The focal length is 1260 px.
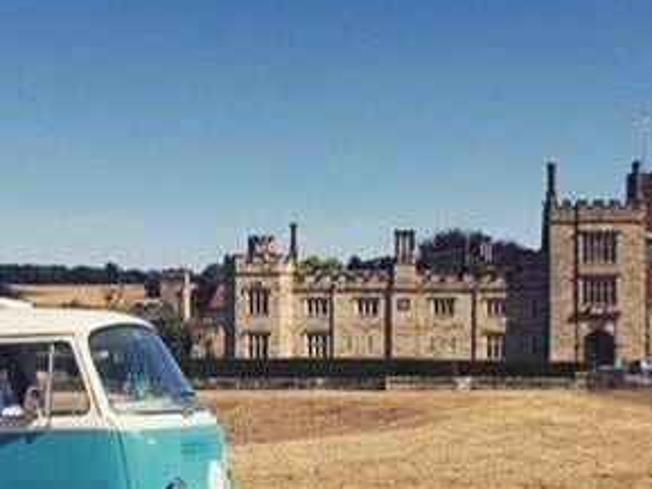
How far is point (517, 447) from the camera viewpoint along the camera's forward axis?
2681 centimetres

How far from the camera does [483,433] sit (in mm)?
31352

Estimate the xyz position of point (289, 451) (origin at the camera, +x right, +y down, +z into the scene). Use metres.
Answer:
(-0.82, 4.69, 28.17)

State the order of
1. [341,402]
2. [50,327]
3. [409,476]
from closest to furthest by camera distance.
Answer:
[50,327]
[409,476]
[341,402]

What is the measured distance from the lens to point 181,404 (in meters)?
9.24

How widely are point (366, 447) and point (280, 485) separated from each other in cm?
864

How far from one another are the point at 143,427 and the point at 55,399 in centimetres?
63

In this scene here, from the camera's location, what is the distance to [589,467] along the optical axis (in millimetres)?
21921

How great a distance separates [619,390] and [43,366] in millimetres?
50967

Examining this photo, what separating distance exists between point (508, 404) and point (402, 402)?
565cm

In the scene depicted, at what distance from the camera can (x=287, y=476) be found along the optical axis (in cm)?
2190

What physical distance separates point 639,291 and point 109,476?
7548 centimetres

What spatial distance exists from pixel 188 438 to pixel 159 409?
1.04 ft

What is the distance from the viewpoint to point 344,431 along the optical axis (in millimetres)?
39914

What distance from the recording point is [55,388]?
852 centimetres

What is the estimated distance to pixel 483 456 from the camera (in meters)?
24.7

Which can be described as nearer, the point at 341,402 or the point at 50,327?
the point at 50,327

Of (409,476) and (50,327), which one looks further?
(409,476)

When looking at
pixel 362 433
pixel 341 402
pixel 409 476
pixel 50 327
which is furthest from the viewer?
pixel 341 402

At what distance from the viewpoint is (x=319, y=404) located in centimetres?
5118

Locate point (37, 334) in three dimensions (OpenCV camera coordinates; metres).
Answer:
(-2.01, 0.63, 8.66)

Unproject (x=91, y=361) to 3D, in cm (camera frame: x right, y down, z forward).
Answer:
(-162, 81, 857)
